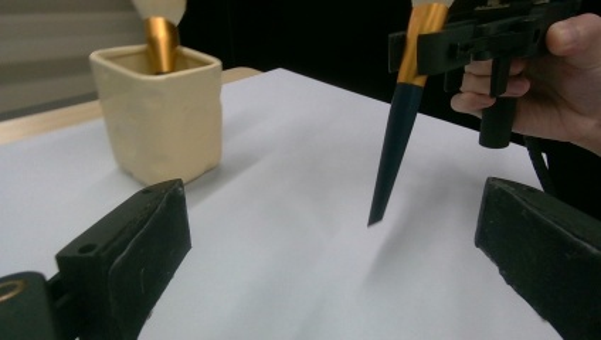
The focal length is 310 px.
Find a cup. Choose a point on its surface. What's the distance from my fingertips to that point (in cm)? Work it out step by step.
Where the fingertips would meet: at (327, 190), depth ≈ 11.4 cm
Cup: at (160, 112), depth ≈ 23.4 cm
Ahead = object depth − fingertip depth = 23.4 − 11.4 = 12.0 cm
Right of the fingertips ≈ -11.7 cm
Down from the fingertips ≈ -5.2 cm
Distance = √(ahead² + right² + down²) = √(12.0² + (-11.7)² + (-5.2)²) = 17.5 cm
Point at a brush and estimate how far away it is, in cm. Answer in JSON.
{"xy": [400, 121], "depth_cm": 18.9}
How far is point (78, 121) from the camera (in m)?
0.405
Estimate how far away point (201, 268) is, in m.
0.221
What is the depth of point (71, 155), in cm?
30.7
